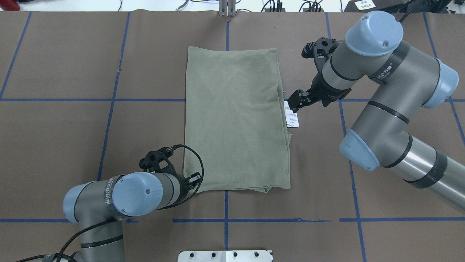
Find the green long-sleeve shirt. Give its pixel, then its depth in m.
(237, 138), 0.850 m
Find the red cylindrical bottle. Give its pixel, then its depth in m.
(6, 5), 1.121 m
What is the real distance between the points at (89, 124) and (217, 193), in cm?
49.2
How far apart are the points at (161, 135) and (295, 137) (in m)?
0.450
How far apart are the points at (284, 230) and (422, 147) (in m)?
0.447
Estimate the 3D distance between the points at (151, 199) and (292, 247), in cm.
47.7
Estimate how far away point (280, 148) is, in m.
0.830
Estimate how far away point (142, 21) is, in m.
1.018
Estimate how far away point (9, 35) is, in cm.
98.2
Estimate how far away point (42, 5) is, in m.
1.193
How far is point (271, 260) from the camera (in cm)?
71.9
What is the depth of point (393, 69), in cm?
42.4
